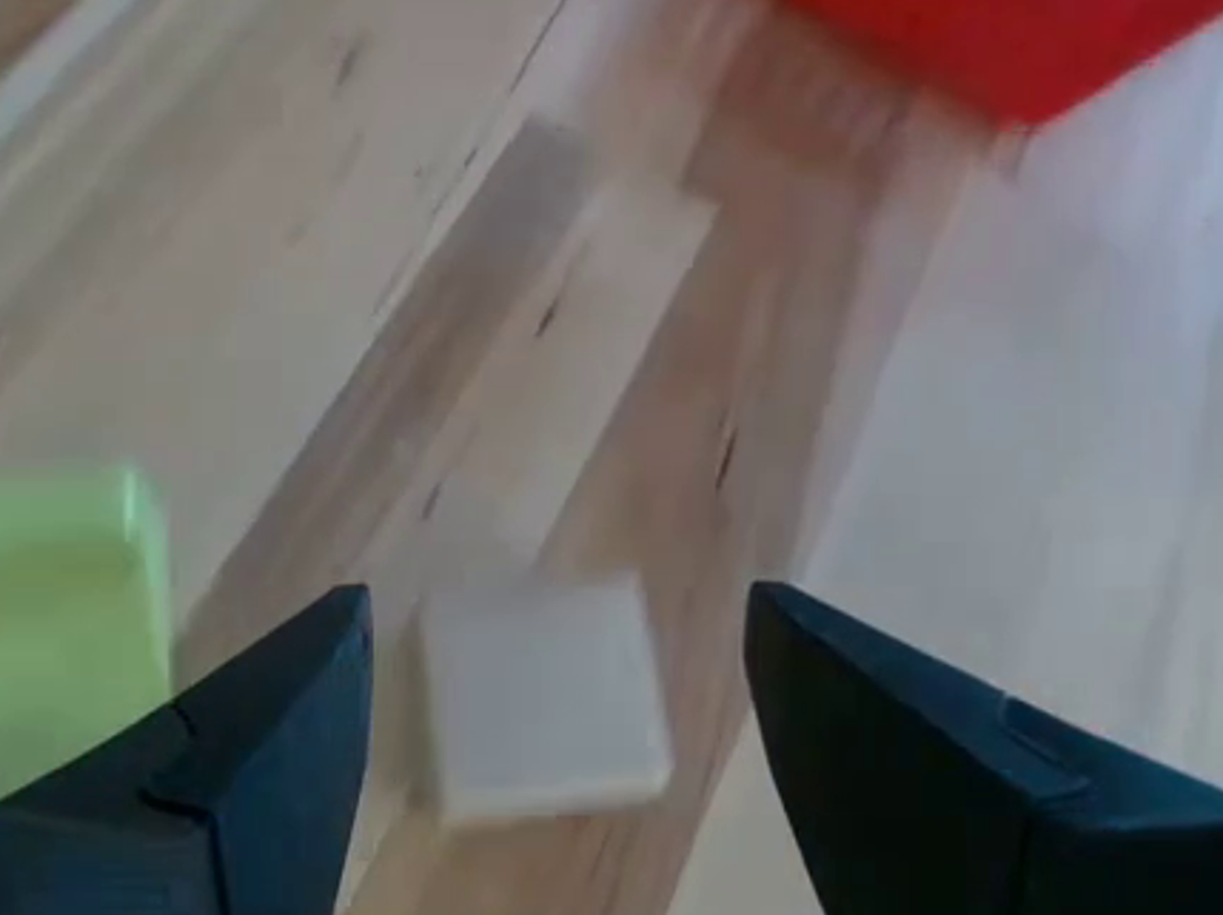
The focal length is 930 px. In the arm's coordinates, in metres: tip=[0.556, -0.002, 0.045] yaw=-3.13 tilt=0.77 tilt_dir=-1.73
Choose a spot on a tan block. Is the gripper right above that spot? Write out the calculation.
Tan block: pixel (543, 696)
Spot straight below the gripper: (499, 683)
Gap right in the image ≈ 0.007 m
Gap up in the image ≈ -0.002 m
Image right, in the arm's axes = (cos(yaw), sin(yaw)) = (cos(-3.13), sin(-3.13)) = (-1.000, -0.012)
Image up, in the arm's axes = (-sin(yaw), cos(yaw)) = (0.012, -1.000)
Move = gap right * image right + gap up * image up = 0.007 * (-1.000, -0.012) + (-0.002) * (0.012, -1.000) = (-0.007, 0.002) m
Target = tip + move = (0.556, -0.002) + (-0.007, 0.002) = (0.549, 0.000) m
Distance to move = sqrt((-0.007)^2 + 0.002^2) = 0.007 m
Lined up (within 0.02 m)? 0.007 < 0.02, so yes
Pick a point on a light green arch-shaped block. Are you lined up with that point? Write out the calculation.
Light green arch-shaped block: pixel (44, 619)
Spot straight below the gripper: (499, 683)
Gap right in the image ≈ -0.067 m
Gap up in the image ≈ 0.003 m
Image right, in the arm's axes = (cos(yaw), sin(yaw)) = (cos(-3.13), sin(-3.13)) = (-1.000, -0.012)
Image up, in the arm's axes = (-sin(yaw), cos(yaw)) = (0.012, -1.000)
Move = gap right * image right + gap up * image up = -0.067 * (-1.000, -0.012) + 0.003 * (0.012, -1.000) = (0.067, -0.002) m
Target = tip + move = (0.556, -0.002) + (0.067, -0.002) = (0.623, -0.004) m
Distance to move = sqrt(0.067^2 + (-0.002)^2) = 0.067 m
Lined up (within 0.02 m)? 0.067 >= 0.02, so no
